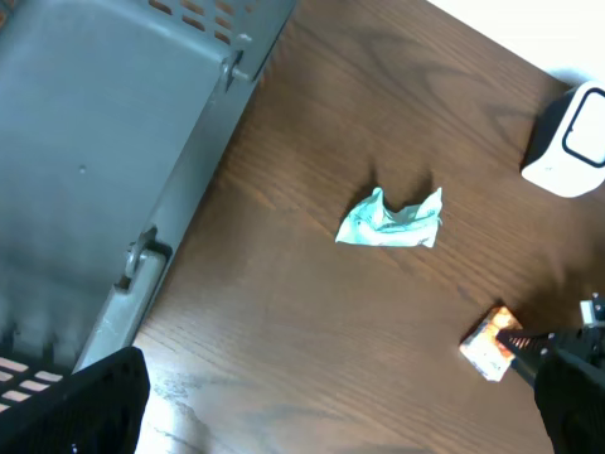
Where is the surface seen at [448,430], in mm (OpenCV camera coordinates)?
(177, 247, 481)

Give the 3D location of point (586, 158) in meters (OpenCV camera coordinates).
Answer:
(0.358, -0.087, 0.483)

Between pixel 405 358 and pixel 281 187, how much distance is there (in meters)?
0.25

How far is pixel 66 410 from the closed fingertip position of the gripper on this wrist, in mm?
53

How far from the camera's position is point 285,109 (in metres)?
0.51

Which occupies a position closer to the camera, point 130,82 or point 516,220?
point 130,82

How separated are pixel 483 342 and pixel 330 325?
0.621 ft

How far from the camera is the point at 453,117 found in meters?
0.54

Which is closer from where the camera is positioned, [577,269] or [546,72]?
[577,269]

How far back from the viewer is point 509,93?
1.829 ft

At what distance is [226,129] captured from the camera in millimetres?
308

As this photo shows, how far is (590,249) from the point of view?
1.779 ft

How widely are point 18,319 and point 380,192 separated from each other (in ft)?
1.33

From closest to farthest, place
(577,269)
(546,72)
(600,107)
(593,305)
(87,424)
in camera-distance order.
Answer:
(87,424), (593,305), (600,107), (577,269), (546,72)

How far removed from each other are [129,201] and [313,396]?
0.979 ft

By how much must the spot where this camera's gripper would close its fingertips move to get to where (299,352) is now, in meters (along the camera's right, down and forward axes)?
(-0.010, 0.110, 0.375)

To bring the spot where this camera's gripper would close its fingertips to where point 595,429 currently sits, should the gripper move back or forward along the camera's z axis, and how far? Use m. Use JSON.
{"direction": "back", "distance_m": 0.023}

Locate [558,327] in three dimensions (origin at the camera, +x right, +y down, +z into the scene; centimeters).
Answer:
(34.6, 13.5, 52.0)

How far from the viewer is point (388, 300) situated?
49.3 centimetres

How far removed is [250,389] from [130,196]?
0.25 metres

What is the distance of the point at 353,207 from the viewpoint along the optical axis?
19.79 inches

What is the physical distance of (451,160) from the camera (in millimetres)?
530

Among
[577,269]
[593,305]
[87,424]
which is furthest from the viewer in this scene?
[577,269]

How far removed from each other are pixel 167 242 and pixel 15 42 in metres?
0.35

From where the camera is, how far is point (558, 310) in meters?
0.52

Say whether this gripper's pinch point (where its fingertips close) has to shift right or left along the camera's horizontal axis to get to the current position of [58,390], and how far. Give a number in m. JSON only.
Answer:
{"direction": "left", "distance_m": 0.051}
